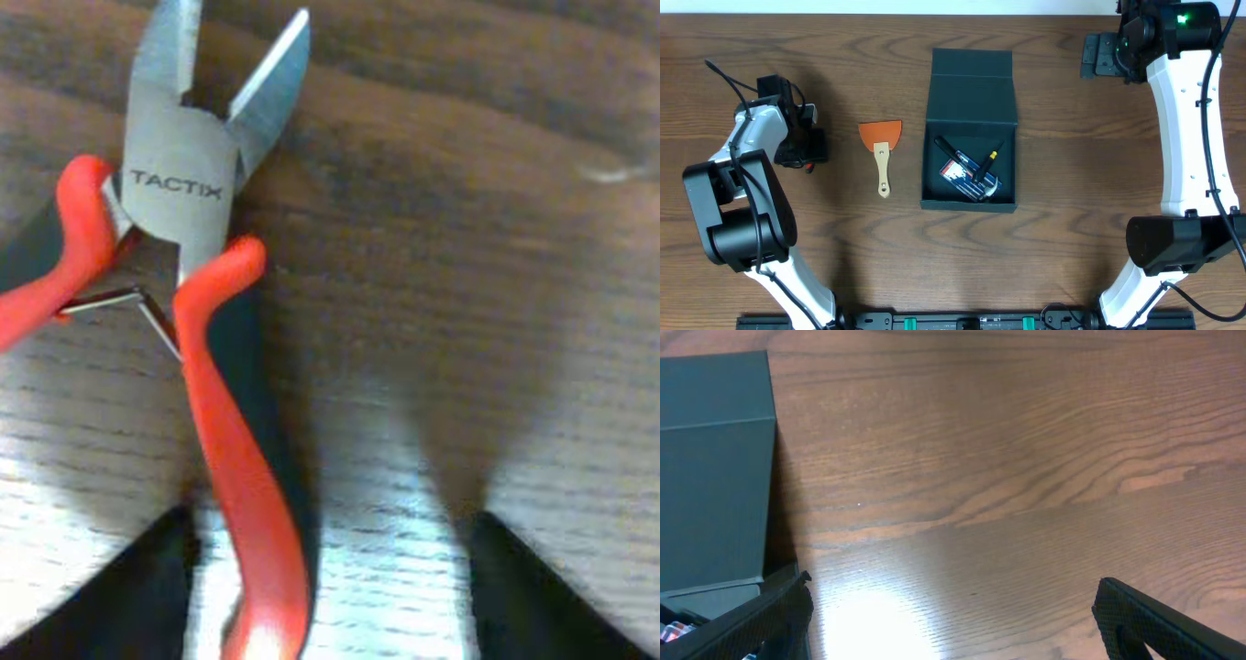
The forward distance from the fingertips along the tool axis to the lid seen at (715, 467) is 8.6 in.
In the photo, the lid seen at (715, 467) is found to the left of the gripper.
